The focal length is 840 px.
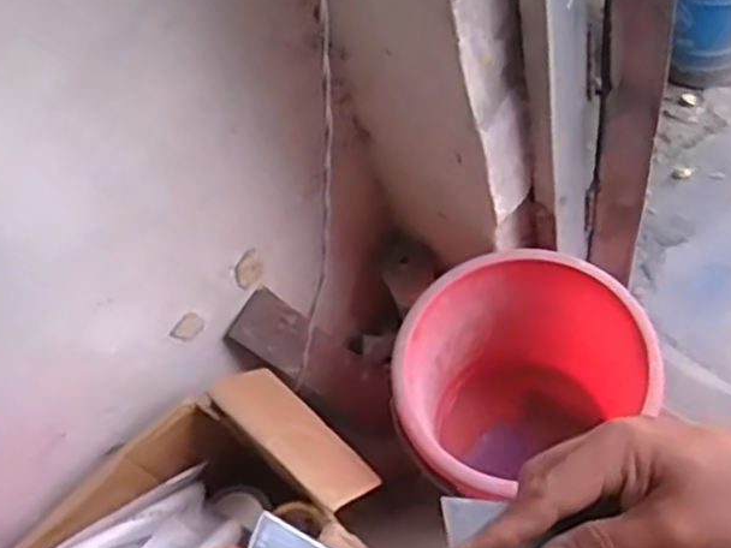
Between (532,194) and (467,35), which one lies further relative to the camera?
(532,194)

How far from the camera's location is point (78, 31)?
2.896 feet

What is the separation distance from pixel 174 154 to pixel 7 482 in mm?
458

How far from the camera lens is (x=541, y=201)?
1.187 metres

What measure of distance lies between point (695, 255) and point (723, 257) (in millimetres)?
56

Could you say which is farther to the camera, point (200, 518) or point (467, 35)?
point (200, 518)

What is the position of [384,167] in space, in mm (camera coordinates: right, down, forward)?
(34, -154, 1289)

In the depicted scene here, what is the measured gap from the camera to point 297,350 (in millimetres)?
1328

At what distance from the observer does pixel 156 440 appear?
1.189 m

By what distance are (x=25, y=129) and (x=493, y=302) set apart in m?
0.664

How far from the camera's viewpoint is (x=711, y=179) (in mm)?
1853

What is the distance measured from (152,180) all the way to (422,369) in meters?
0.490

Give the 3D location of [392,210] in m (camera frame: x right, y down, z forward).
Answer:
(0.049, -0.097, 1.364)

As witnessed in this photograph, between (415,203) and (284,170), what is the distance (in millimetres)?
213

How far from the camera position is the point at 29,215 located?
3.031ft

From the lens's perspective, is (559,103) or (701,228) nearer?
(559,103)

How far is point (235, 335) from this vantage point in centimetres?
127.3

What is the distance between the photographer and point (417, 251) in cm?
139.2

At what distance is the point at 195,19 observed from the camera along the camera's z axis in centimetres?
97.2

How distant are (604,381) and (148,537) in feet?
2.353

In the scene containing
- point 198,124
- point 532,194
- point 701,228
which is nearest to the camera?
point 198,124

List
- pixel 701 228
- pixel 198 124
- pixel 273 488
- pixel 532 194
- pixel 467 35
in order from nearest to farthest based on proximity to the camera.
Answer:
pixel 467 35
pixel 198 124
pixel 532 194
pixel 273 488
pixel 701 228

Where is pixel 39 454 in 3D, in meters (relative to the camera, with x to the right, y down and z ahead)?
(-0.400, 0.232, 1.131)
